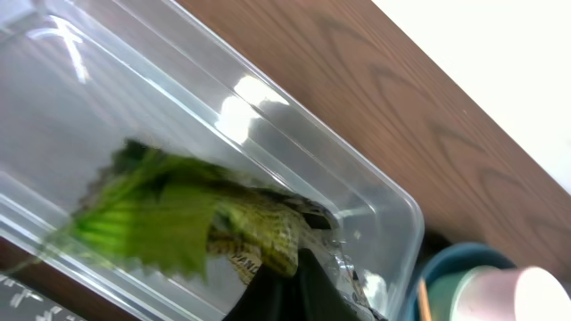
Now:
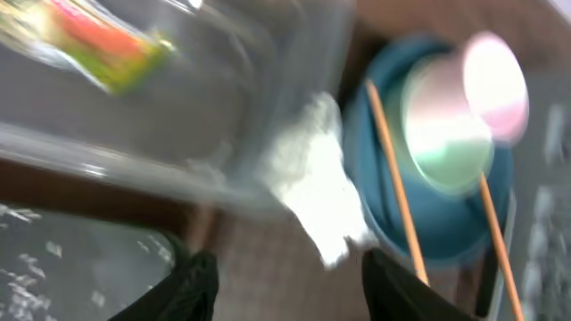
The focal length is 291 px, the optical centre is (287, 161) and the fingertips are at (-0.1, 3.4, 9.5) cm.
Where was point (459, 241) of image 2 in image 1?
out of view
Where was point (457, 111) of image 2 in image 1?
out of view
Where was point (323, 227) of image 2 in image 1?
out of view
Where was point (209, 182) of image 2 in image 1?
out of view
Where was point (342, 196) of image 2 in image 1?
out of view
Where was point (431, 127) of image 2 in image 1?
out of view
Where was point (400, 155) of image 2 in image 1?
out of view
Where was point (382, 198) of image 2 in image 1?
out of view
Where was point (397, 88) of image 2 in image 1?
[447, 284]
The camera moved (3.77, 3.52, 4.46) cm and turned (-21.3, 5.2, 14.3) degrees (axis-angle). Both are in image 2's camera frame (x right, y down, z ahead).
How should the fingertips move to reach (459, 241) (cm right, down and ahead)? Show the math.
Same point in image 1: out of view, so can't triangulate
Depth by eye: about 27.6 cm
Right of the camera: about 16.6 cm
Down from the camera: about 7.7 cm
From the fingertips = (right, down, depth) - fingertips = (16.6, 7.7, 27.6) - (-0.1, 3.4, 9.5) = (16.7, 4.3, 18.1) cm
Between the fingers? no
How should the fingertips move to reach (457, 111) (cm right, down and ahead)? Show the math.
Same point in image 1: out of view, so can't triangulate
Depth by eye: about 21.5 cm
Right of the camera = (x - centre x) * depth / focal length = (457 - 287) * 21.5 / 291 = 12.6 cm
Down from the camera = (y - centre y) * depth / focal length = (111 - 161) * 21.5 / 291 = -3.7 cm
From the fingertips = (right, down, depth) - fingertips = (12.6, -3.7, 21.5) - (-0.1, 3.4, 9.5) = (12.7, -7.1, 12.0) cm
Between the fingers? no
